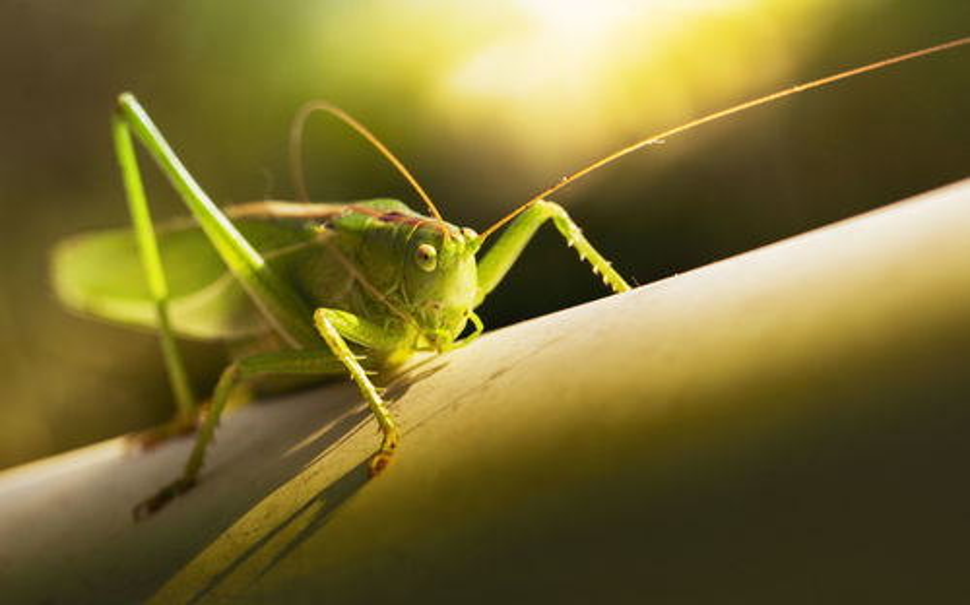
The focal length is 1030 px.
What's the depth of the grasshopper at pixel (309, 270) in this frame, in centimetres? Maybe 7.1 cm.
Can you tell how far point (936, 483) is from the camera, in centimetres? 3.3 cm.
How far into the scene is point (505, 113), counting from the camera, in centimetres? About 9.3 cm from the camera.
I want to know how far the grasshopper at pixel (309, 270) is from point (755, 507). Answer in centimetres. Around 4.3 cm.
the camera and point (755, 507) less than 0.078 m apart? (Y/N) Y
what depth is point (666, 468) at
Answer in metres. 0.036 m.
